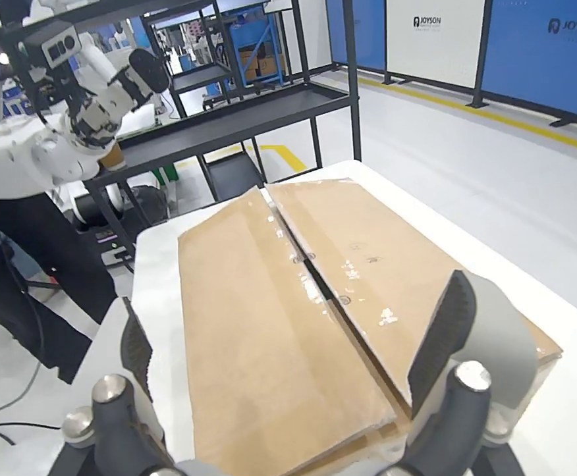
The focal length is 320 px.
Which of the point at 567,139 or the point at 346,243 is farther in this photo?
the point at 567,139

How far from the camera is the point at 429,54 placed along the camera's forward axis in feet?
9.342

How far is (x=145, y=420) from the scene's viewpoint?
0.074 m

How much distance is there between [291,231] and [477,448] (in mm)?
253

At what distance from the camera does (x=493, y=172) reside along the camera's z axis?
1778 mm

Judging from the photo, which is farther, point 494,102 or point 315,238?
point 494,102

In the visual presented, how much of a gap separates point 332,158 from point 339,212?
1.945 metres

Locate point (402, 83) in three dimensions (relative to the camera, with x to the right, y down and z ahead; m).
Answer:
(1.176, -1.598, 3.404)

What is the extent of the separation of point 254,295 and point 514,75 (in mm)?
2851

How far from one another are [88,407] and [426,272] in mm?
234

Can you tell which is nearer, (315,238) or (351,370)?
(351,370)

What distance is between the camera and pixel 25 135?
1.579 feet

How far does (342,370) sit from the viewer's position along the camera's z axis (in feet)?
0.599

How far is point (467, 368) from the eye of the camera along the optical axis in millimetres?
69

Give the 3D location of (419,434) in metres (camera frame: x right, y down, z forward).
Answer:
(0.028, 0.043, 0.064)

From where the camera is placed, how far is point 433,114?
2605 millimetres

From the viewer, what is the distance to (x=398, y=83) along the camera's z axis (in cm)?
343.3

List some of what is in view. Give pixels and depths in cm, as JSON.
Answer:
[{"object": "box", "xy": [254, 323], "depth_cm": 23.5}, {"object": "rack", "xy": [280, 106], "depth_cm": 92.9}]
